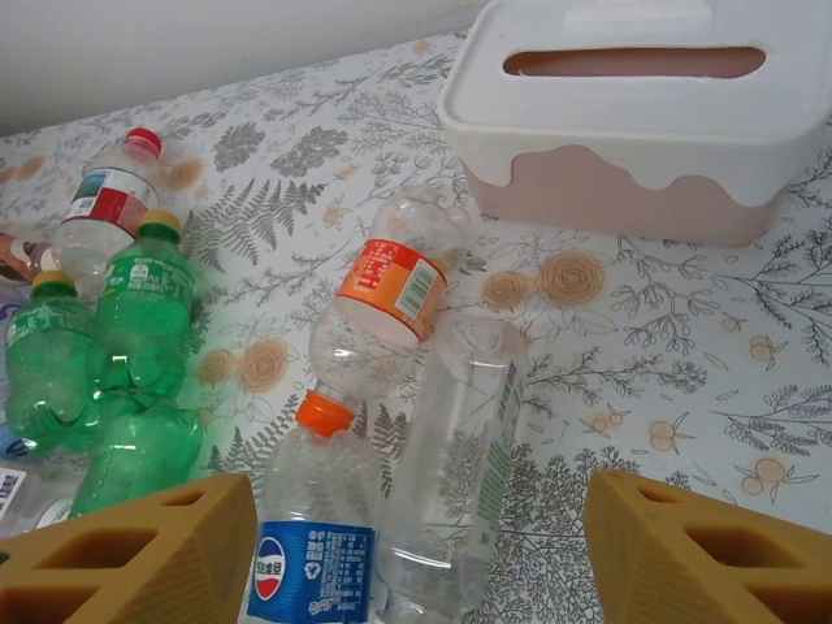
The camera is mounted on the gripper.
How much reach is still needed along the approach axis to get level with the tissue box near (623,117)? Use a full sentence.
Along the gripper's pointing direction, the tissue box lies ahead of the fingertips by 0.201 m.
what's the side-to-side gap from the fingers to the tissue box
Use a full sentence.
Compared with the fingertips, the tissue box sits off to the side by 0.102 m right.
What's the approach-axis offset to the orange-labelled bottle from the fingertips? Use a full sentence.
The along-axis distance from the fingertips to the orange-labelled bottle works out to 0.194 m.
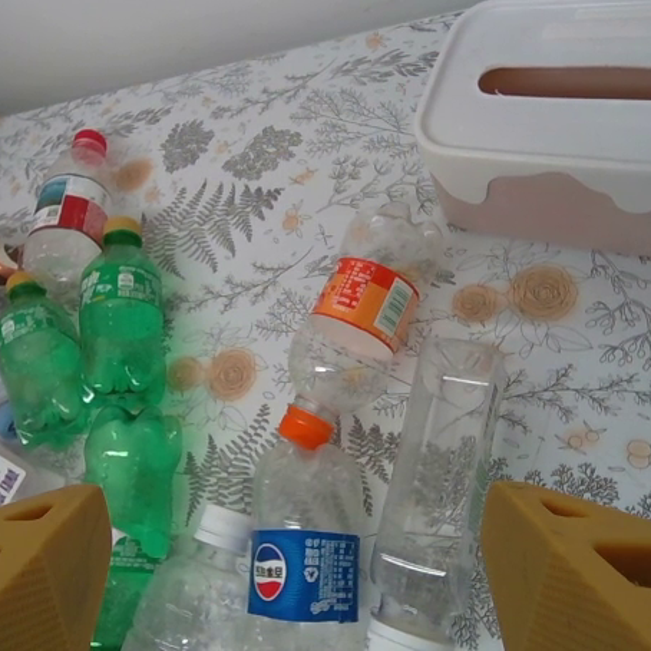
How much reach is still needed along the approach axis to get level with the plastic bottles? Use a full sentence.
Along the gripper's pointing direction, the plastic bottles lie ahead of the fingertips by 0.285 m.
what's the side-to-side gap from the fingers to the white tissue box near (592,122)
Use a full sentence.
Compared with the fingertips, the white tissue box sits off to the side by 0.156 m right.
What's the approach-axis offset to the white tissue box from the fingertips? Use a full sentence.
The along-axis distance from the fingertips to the white tissue box works out to 0.237 m.
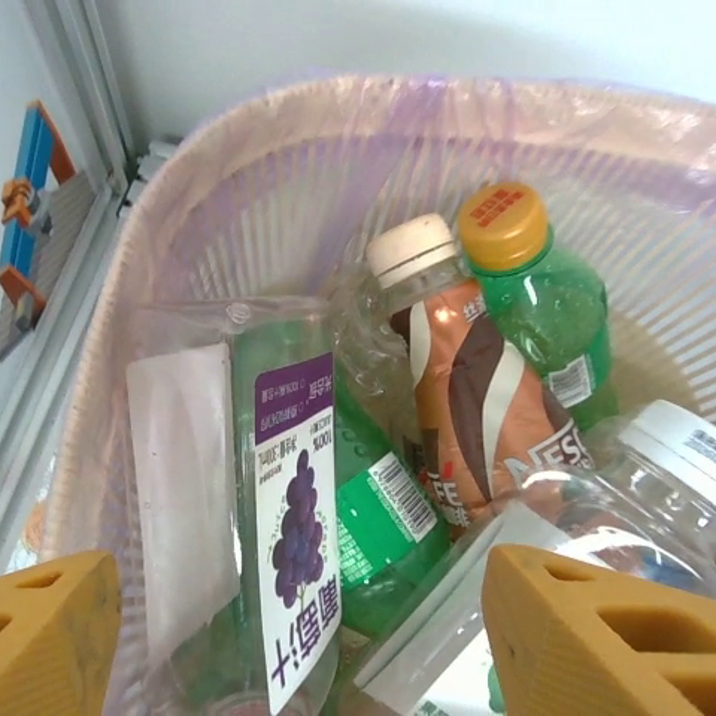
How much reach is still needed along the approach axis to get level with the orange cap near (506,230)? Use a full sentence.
Along the gripper's pointing direction, the orange cap near (506,230) lies ahead of the fingertips by 0.133 m.
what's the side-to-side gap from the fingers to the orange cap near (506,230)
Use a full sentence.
Compared with the fingertips, the orange cap near (506,230) sits off to the side by 0.071 m right.
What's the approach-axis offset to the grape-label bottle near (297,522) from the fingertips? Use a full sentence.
The along-axis distance from the fingertips to the grape-label bottle near (297,522) works out to 0.066 m.
